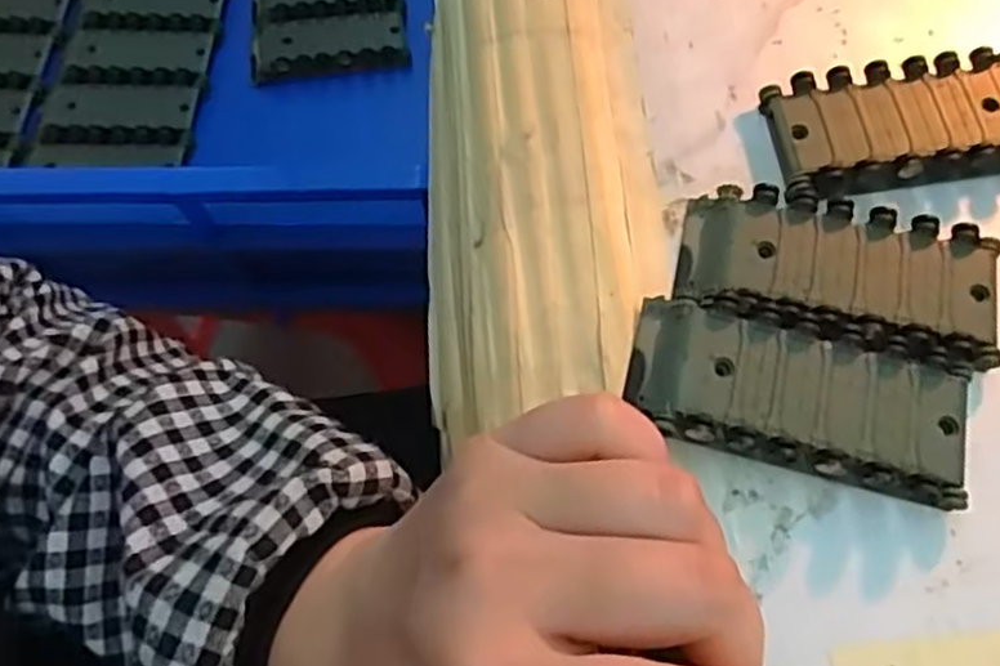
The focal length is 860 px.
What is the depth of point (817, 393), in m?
0.24
